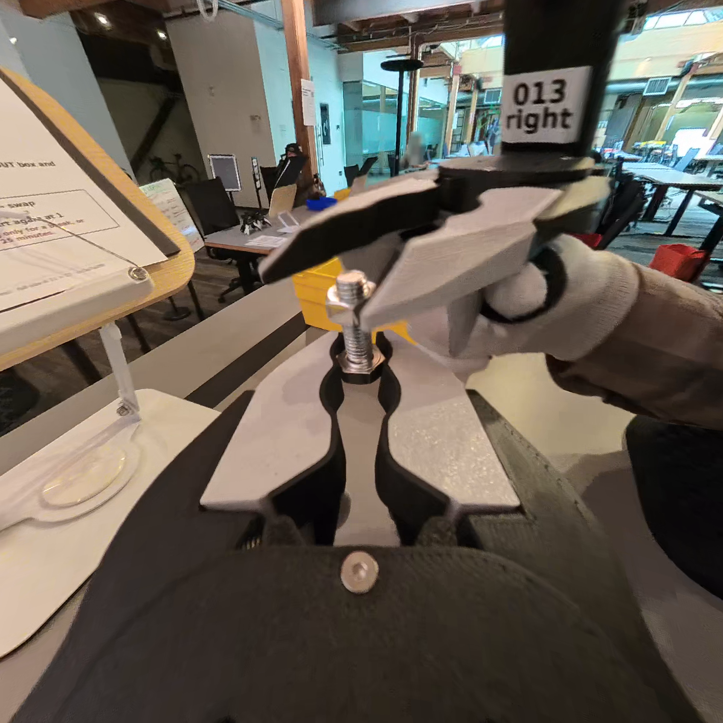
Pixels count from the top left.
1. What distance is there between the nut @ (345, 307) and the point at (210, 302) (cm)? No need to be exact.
Roughly 351 centimetres
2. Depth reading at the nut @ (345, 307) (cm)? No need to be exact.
Roughly 9 centimetres
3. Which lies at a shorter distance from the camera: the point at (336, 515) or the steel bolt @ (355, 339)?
The steel bolt @ (355, 339)
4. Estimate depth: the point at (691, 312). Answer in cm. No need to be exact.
Roughly 19 centimetres
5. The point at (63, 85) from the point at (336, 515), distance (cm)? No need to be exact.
Roughly 809 centimetres
